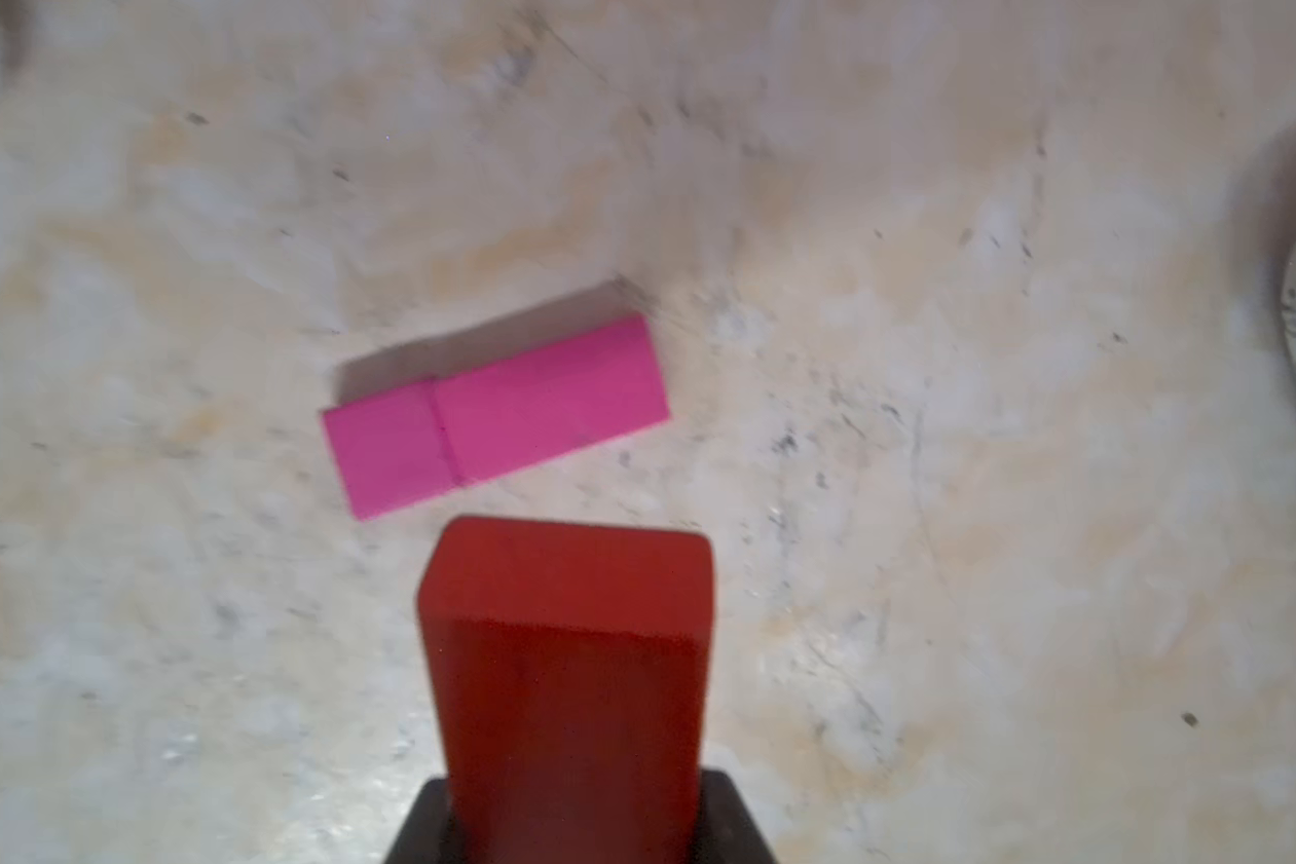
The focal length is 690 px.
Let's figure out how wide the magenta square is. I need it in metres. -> 0.031 meters.
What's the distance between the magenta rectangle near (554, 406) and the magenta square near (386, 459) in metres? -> 0.048 meters.
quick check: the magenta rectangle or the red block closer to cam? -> The red block.
